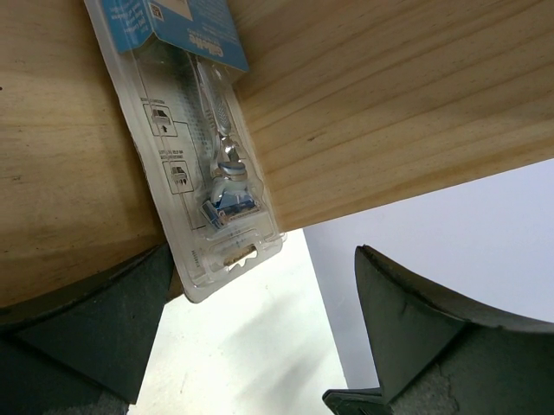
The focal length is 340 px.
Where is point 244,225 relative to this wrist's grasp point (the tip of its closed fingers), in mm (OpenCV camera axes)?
(-13, -9, 51)

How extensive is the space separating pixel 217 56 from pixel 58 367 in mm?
176

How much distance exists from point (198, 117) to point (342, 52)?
9.5cm

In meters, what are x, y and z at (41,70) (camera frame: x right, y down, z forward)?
(-0.088, -0.053, 0.126)

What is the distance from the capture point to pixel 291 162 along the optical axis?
23.8 cm

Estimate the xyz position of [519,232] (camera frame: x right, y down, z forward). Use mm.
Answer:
(423, 36, 582)

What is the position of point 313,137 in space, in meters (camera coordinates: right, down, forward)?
(0.026, -0.049, 0.226)

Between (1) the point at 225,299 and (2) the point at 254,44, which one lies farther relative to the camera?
(1) the point at 225,299

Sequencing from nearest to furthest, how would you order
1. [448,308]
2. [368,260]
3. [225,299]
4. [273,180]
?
[448,308] → [368,260] → [273,180] → [225,299]

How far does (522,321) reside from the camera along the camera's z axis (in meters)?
0.070

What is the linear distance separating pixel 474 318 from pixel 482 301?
26.24 inches

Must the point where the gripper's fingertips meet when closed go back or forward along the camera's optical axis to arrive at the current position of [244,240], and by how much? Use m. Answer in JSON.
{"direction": "forward", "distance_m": 0.048}

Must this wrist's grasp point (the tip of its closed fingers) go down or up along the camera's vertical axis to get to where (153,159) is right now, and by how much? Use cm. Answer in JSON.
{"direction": "up", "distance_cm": 4.1}

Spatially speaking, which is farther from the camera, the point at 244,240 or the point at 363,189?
the point at 363,189

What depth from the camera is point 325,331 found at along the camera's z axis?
68.7 centimetres

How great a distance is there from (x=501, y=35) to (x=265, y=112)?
0.461 feet

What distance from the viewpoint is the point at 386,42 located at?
192 millimetres

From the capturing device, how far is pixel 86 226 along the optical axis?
4.95 inches

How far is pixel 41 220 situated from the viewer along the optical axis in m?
0.113

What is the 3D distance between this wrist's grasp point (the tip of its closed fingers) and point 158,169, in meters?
0.063

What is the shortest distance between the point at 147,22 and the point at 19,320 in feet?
0.454

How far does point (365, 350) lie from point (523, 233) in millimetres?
395

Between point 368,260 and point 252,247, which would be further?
point 252,247

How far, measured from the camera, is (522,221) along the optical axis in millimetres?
578

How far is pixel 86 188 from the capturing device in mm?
129

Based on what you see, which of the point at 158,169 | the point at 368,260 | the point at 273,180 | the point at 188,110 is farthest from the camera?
the point at 273,180

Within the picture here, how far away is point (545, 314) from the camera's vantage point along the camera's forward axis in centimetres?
57.7
